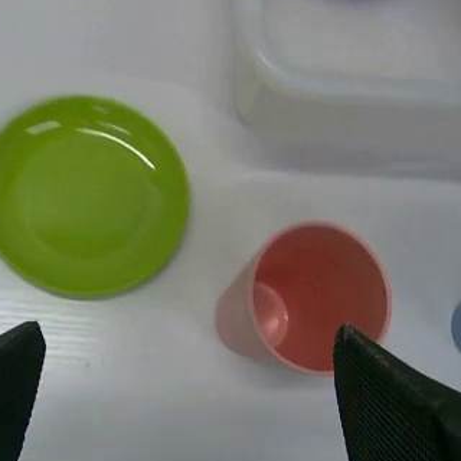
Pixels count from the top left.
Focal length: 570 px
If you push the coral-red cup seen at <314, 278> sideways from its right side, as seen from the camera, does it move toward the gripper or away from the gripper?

toward the gripper

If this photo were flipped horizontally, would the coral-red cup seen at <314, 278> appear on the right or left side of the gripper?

left

